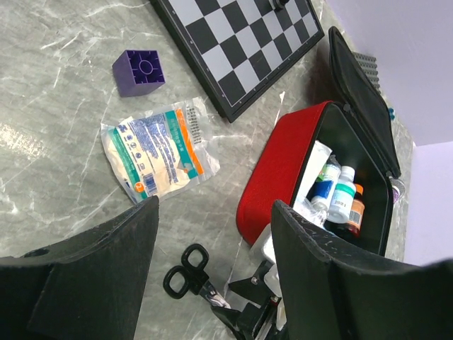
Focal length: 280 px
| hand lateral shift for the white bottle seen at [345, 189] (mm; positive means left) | -206 |
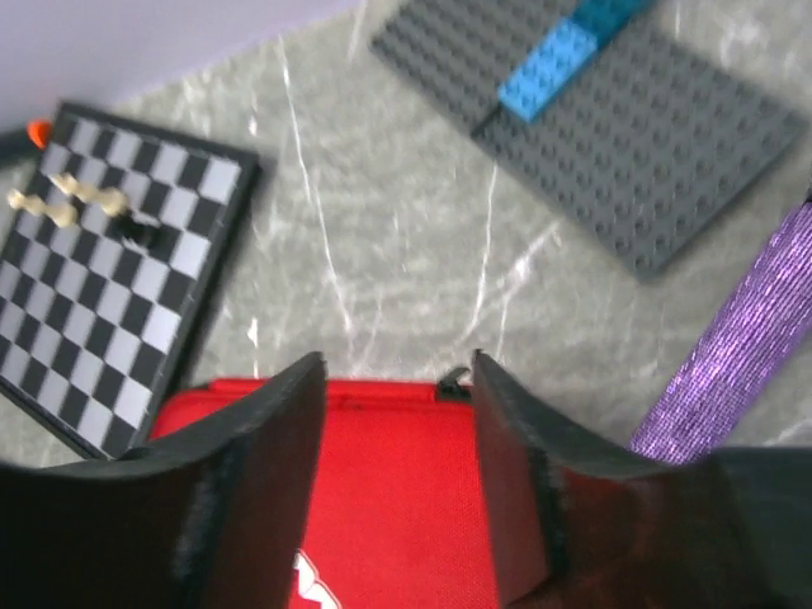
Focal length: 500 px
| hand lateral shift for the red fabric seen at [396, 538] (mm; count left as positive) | 4 |
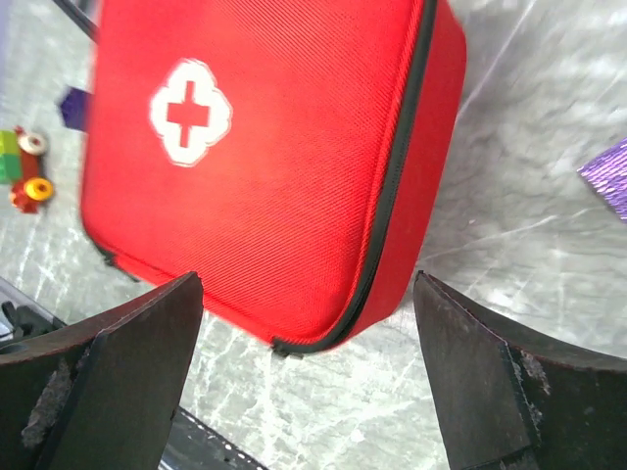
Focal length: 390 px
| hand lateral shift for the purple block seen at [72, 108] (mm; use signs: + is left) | 264 |
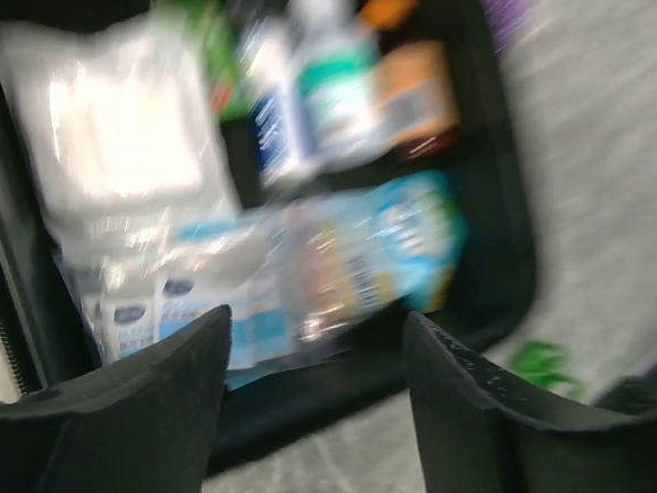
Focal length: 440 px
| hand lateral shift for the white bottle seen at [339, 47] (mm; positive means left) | -7 |
